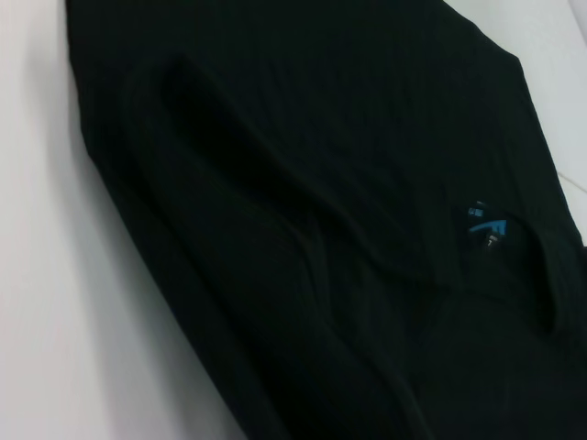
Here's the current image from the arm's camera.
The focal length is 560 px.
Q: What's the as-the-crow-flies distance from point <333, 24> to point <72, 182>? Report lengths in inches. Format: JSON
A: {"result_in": 9}
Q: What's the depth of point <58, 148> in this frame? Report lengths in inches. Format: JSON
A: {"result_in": 8}
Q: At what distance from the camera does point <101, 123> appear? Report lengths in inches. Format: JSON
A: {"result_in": 9}
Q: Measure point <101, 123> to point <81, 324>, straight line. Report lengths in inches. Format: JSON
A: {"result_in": 3}
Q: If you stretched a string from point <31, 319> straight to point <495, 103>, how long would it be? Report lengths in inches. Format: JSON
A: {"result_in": 17}
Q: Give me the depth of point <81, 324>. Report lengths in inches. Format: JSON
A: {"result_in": 7}
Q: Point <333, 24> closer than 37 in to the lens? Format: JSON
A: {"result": true}
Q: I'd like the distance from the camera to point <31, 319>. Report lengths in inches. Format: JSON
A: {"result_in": 7}
